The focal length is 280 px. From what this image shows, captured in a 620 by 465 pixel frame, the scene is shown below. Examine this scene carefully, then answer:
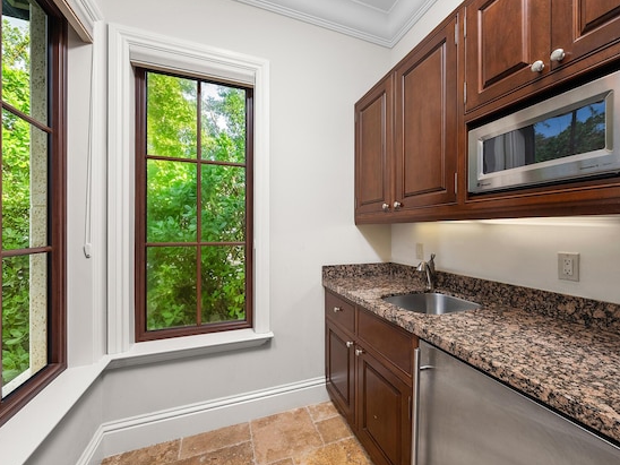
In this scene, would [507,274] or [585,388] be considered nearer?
[585,388]

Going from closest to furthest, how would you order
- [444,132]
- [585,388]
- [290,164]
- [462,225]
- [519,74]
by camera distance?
[585,388], [519,74], [444,132], [462,225], [290,164]

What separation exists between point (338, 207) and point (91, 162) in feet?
4.90

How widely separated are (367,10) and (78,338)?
2786mm

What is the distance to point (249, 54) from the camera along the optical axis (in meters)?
1.83

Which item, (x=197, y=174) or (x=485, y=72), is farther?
(x=197, y=174)

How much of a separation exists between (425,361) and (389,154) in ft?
3.79

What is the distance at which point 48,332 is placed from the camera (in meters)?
1.37

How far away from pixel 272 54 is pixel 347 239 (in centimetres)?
139

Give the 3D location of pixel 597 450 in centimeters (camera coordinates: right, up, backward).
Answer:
(61, -46, -57)

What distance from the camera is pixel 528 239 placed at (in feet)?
4.07

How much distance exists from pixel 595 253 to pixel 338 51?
1.99 m

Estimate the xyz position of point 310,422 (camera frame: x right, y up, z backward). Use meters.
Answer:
(0.01, -1.23, -1.80)

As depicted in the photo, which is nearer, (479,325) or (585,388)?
(585,388)

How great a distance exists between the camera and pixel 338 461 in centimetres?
150

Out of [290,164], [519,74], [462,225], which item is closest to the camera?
[519,74]

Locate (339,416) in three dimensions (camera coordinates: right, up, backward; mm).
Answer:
(206, -1233, -1860)

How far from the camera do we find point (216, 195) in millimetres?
1906

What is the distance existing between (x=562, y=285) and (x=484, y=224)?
45cm

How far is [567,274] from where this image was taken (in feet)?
3.57

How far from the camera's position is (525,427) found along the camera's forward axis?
71 centimetres

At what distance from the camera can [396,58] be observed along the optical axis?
7.16 feet

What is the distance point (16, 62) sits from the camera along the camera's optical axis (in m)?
1.17
